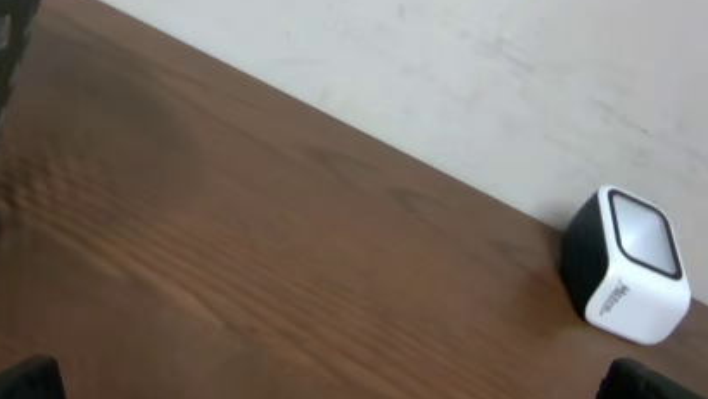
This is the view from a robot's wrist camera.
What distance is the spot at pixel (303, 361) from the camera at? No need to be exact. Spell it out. three hundred twenty-two millimetres
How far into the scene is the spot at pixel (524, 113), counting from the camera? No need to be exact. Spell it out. five hundred eighty-two millimetres
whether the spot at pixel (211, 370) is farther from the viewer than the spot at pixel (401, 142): no
